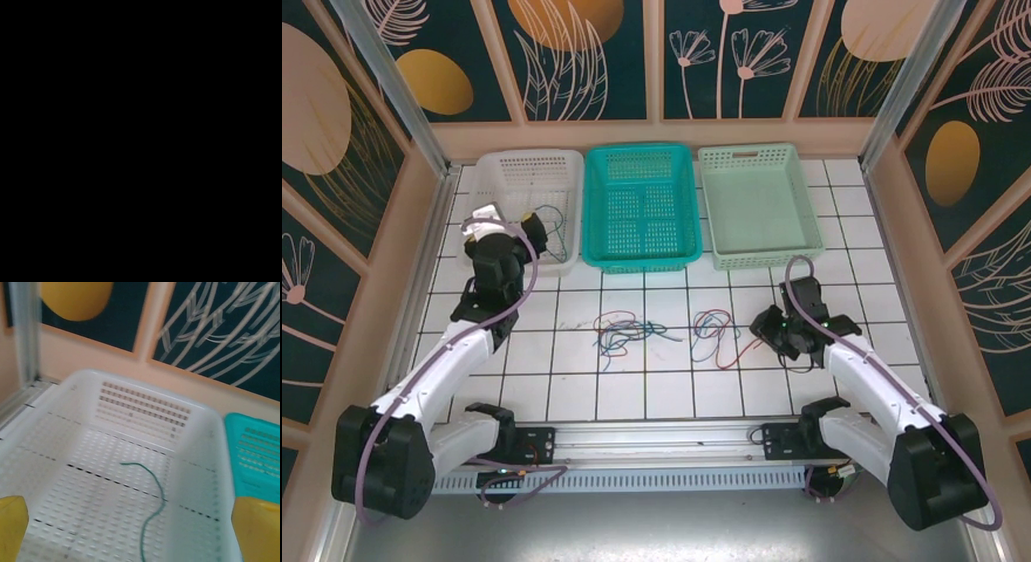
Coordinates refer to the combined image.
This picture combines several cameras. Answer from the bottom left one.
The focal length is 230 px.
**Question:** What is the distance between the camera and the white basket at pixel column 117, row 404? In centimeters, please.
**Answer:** 43.0

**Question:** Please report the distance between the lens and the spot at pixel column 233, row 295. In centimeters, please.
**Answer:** 39.4

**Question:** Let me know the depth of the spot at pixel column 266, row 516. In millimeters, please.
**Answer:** 75

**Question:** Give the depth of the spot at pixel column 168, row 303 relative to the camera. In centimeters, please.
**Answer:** 42.1

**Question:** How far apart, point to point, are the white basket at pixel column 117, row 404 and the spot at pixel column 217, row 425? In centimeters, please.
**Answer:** 17.9

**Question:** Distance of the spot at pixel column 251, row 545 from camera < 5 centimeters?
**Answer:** No.

